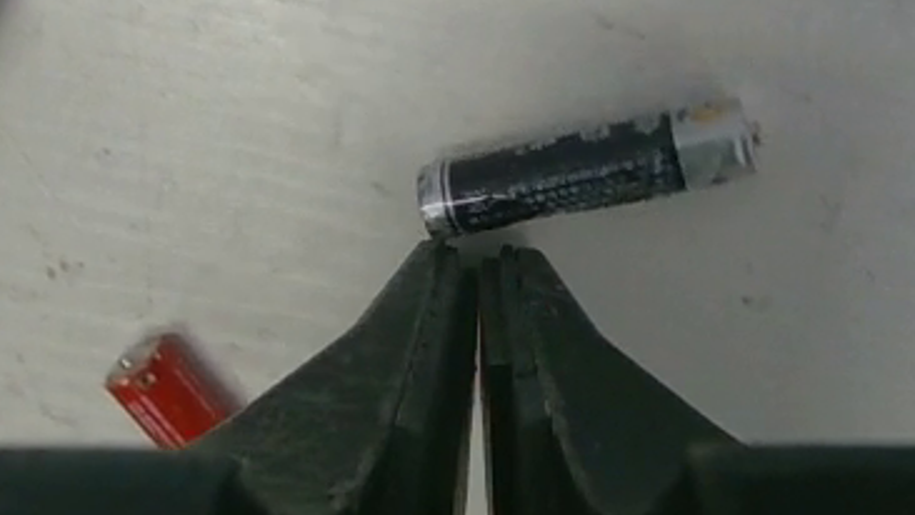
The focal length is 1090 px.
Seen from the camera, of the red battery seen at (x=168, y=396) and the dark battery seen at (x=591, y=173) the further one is the red battery.
